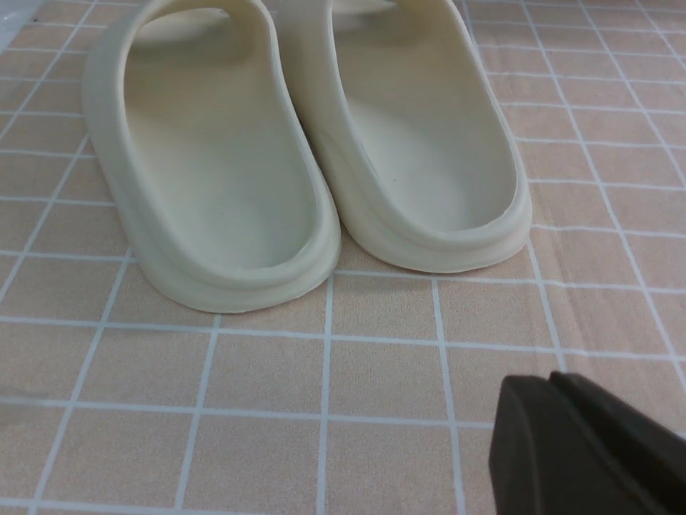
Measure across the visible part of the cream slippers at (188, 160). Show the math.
True size ~ 9.6 cm
Edges: (110, 187), (299, 124)
Apparent size = sqrt((299 - 110)**2 + (187 - 124)**2) = 199 px
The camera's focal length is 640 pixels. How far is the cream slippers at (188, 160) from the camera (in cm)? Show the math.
Depth = focal length * true size / apparent size = 640 * 9.6 / 199 = 30.9 cm
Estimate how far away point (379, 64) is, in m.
0.383
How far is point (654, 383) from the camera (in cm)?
26.1
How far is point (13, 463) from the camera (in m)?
0.234
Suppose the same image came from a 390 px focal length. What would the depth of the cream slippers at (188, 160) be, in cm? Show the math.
Depth = focal length * true size / apparent size = 390 * 9.6 / 199 = 18.8 cm
